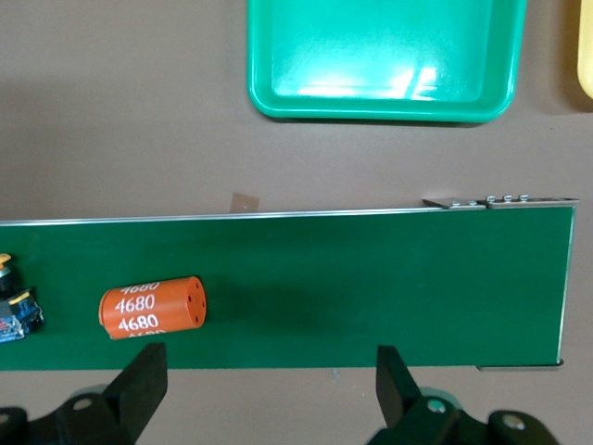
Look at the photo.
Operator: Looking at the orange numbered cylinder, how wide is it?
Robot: 4.3 centimetres
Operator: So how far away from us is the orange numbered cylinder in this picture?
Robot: 29.6 centimetres
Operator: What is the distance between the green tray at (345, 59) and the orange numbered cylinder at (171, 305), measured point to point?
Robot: 28.3 centimetres
